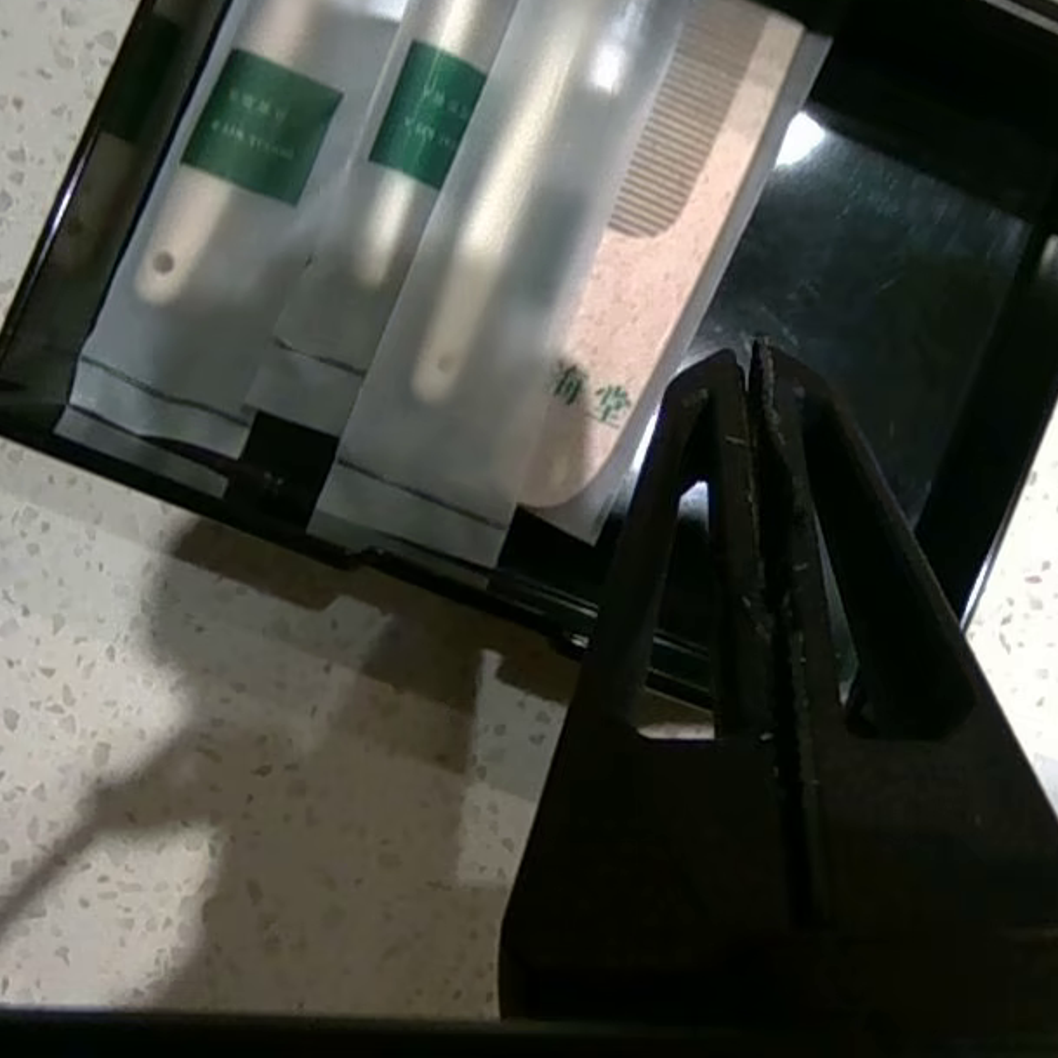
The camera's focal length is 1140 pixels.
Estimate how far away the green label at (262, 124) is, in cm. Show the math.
Actual size ≈ 2.8 cm
Opposite edges: (238, 183), (287, 68)
Size in the image = √((287 − 238)² + (183 − 68)²) = 125 px
Depth = focal length × actual size ÷ size in the image = 1140 × 2.8 ÷ 125 = 25.5 cm
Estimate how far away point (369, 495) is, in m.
0.25
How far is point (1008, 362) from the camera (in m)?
0.26
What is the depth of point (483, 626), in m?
0.27
